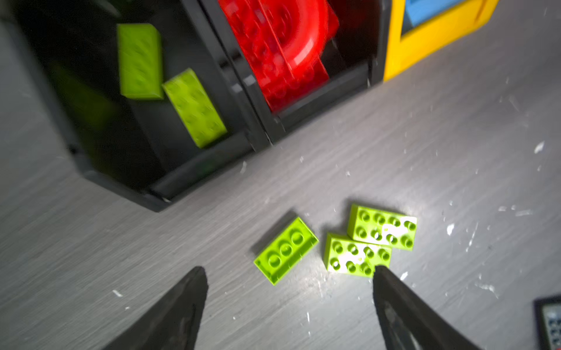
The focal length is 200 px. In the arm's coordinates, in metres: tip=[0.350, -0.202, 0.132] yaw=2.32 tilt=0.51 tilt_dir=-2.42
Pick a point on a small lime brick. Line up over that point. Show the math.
Small lime brick: at (377, 226)
Going straight down, the gripper lands at: (283, 221)
Gap right in the picture ~ 0.095 m
Gap up in the picture ~ -0.001 m
Picture right, in the arm's axes = (cos(yaw), sin(yaw)) = (cos(2.32), sin(2.32)) = (-0.681, 0.732)
Picture up, in the arm's axes = (-sin(yaw), cos(yaw)) = (-0.732, -0.681)
Move = gap right * picture right + gap up * picture up = 0.095 * (-0.681, 0.732) + (-0.001) * (-0.732, -0.681) = (-0.064, 0.070) m
Goal = tip + move = (0.350, -0.202) + (-0.064, 0.070) = (0.286, -0.132) m
Distance to move = sqrt((-0.064)**2 + 0.070**2) = 0.095 m
Lined up to begin with (within 0.02 m)? 0.095 >= 0.02, so no
